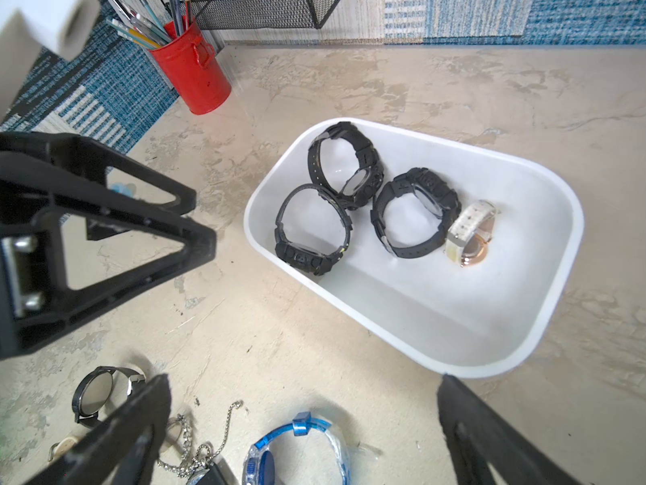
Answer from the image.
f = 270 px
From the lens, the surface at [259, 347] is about 27 cm away.
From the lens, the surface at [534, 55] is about 36 cm away.
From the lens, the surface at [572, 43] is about 38 cm away.
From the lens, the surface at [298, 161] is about 31 cm away.
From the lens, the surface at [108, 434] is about 6 cm away.
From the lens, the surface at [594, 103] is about 31 cm away.
